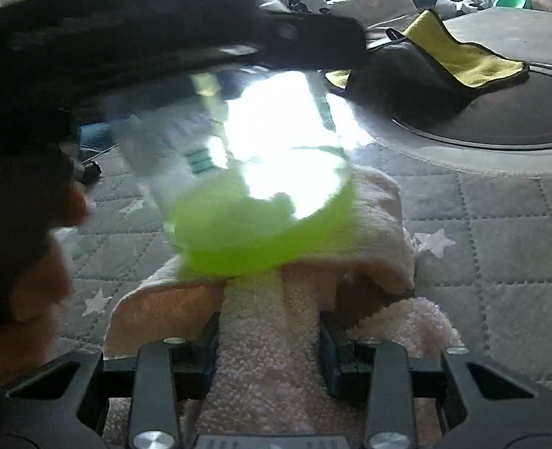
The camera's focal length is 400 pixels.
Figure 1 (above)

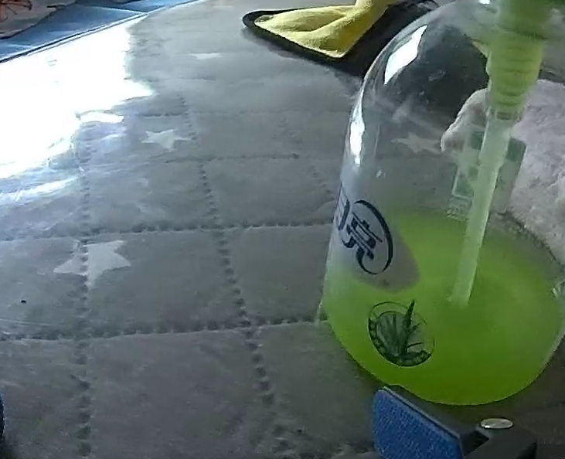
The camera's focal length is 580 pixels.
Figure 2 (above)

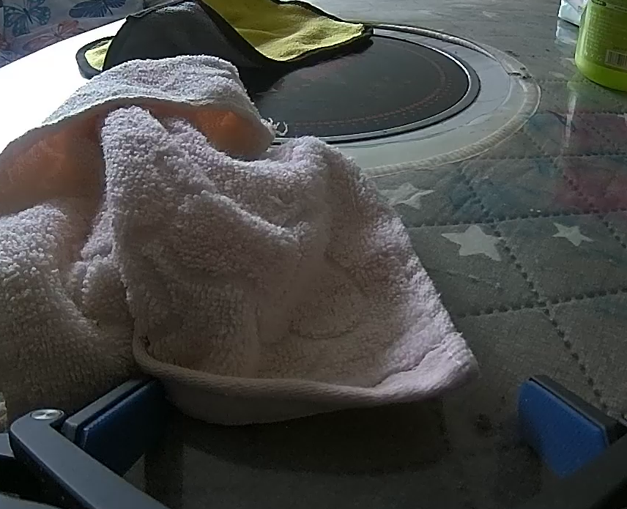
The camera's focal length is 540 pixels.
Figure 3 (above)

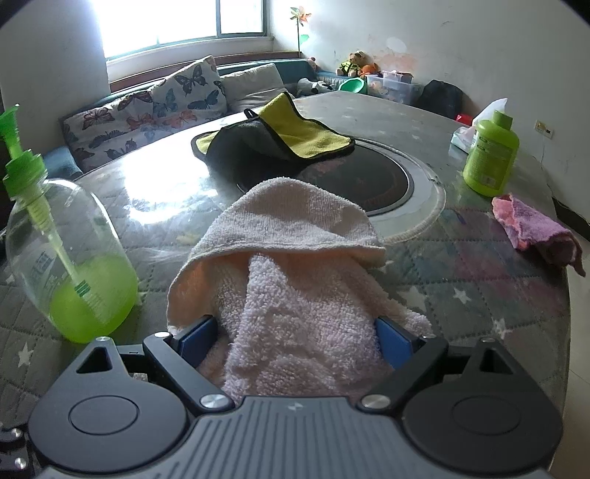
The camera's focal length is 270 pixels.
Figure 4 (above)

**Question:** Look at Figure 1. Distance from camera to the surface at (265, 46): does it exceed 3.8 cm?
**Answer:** yes

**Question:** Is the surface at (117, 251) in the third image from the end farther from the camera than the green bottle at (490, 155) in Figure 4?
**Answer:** no

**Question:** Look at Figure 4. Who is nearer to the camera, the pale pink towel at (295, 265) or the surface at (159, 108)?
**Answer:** the pale pink towel at (295, 265)

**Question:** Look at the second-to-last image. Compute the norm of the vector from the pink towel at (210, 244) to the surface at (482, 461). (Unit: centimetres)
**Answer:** 8.8 cm

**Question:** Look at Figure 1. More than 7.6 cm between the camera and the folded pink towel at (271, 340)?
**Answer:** yes

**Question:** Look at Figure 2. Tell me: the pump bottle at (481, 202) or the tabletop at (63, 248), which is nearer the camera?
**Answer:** the pump bottle

